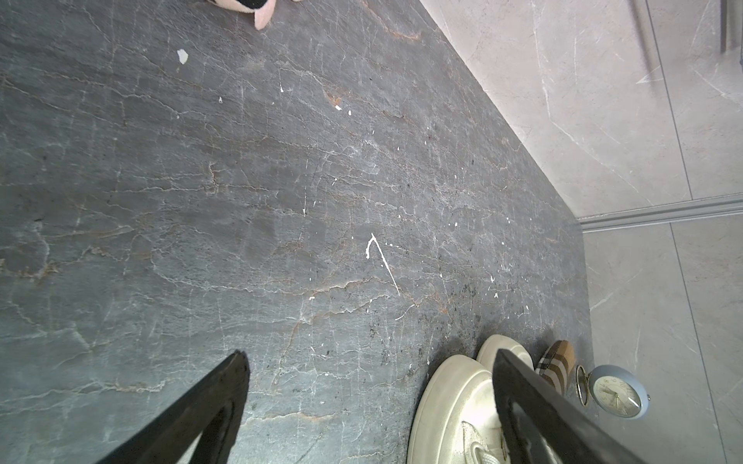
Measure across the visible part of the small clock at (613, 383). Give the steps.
Real size ≈ 8.8 cm
Edge pixels: (605, 410), (619, 367)
Apparent size = √((619 - 605)² + (410 - 367)²) = 45 px
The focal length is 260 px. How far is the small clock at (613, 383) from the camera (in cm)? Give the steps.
Depth = focal length × real size / apparent size = 260 × 8.8 / 45 = 50.8 cm
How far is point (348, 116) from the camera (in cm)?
27.4
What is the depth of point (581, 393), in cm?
55.7
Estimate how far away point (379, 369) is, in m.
0.245
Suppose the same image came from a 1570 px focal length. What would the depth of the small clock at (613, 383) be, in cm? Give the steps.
Depth = focal length × real size / apparent size = 1570 × 8.8 / 45 = 307.0 cm
